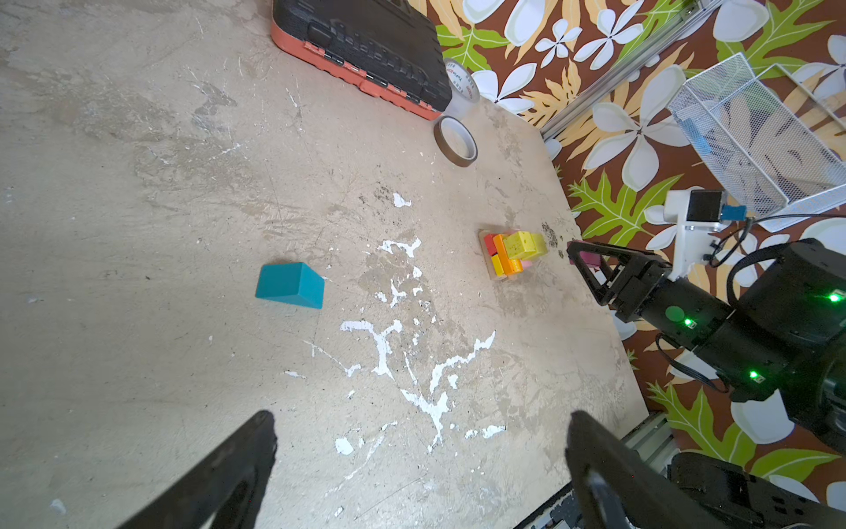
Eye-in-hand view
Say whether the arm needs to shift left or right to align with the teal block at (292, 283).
left
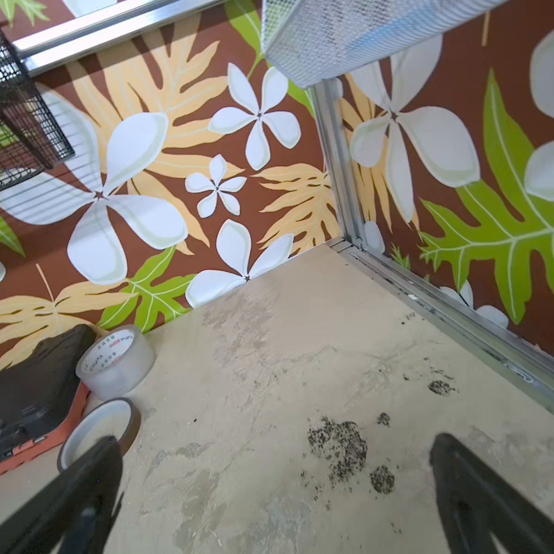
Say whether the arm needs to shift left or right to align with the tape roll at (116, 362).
left
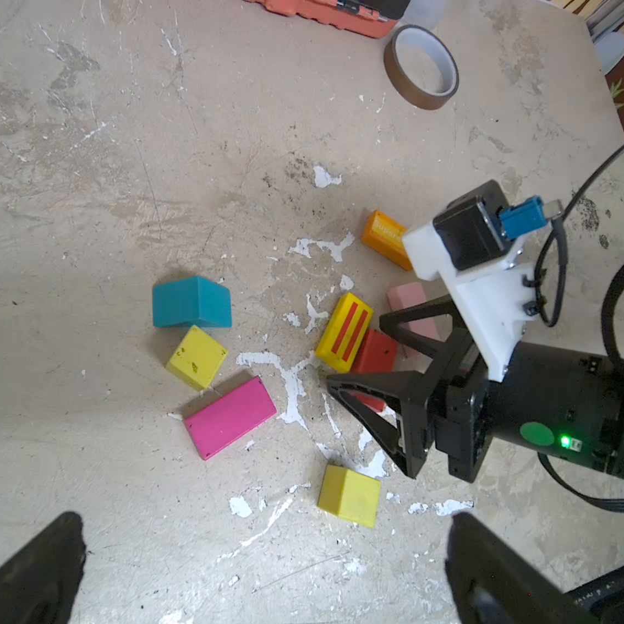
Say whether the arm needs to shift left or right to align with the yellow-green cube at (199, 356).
left
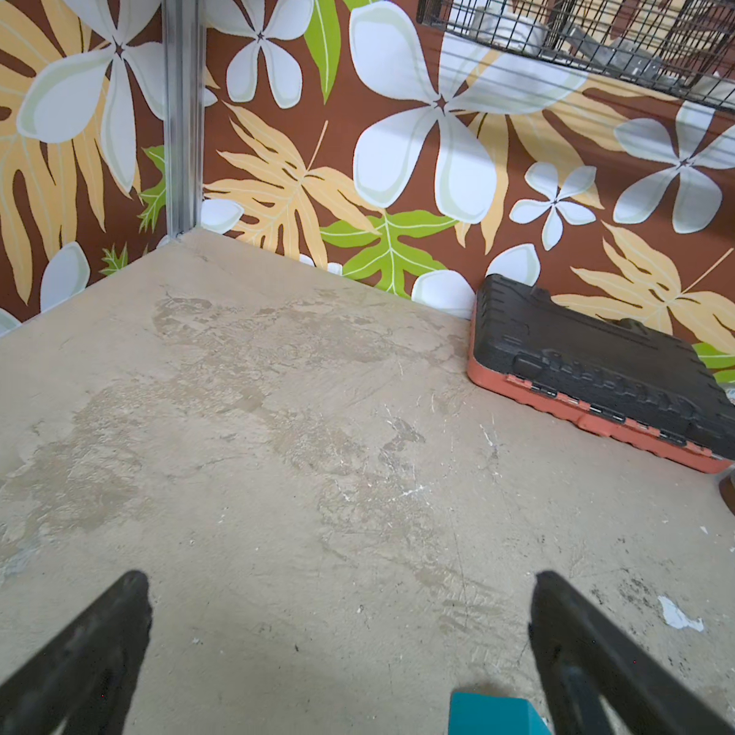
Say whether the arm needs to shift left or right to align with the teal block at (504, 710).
right
